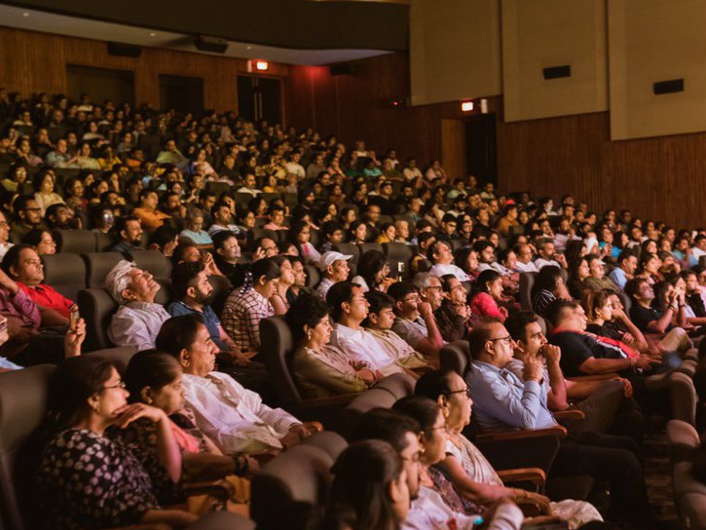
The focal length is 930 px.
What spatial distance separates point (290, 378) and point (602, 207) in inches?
391

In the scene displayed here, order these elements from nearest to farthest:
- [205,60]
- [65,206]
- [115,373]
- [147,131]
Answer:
[115,373], [65,206], [147,131], [205,60]

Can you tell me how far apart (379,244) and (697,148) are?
6.51 m

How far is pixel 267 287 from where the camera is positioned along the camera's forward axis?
4371 millimetres

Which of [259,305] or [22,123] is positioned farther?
[22,123]

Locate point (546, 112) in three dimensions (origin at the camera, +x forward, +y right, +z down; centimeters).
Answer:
(1290, 271, -213)

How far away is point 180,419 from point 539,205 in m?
9.41

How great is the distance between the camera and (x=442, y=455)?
2265 millimetres

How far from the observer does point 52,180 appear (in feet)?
23.6

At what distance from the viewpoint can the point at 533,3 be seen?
12.9m

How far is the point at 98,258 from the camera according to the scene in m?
4.68

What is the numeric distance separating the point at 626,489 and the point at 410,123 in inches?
455

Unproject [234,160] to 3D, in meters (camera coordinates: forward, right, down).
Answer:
(10.29, -1.29, -1.14)

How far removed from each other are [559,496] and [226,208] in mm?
4732

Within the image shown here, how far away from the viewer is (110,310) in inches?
151

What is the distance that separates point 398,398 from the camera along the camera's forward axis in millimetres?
2531

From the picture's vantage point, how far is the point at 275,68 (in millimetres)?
15100

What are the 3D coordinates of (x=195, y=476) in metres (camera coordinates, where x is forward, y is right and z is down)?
(2.44, -0.41, 0.55)

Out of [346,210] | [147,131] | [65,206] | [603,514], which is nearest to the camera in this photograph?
[603,514]

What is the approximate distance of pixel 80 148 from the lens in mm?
9588

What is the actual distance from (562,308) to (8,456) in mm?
2833

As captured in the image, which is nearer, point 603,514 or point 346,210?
point 603,514

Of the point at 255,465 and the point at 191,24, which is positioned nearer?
the point at 255,465
